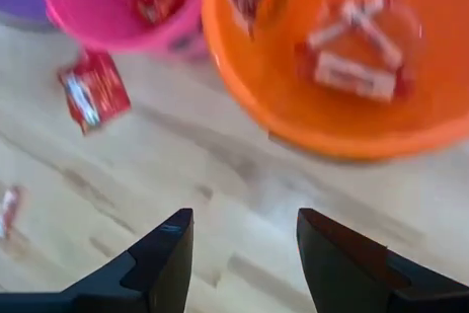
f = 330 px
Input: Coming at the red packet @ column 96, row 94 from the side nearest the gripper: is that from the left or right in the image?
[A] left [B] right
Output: [B]
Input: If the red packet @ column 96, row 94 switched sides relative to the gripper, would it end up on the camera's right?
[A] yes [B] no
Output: [A]
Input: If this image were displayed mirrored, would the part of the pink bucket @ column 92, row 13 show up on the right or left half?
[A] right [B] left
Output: [A]
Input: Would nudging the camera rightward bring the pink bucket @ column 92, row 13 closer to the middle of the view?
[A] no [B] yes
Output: [A]
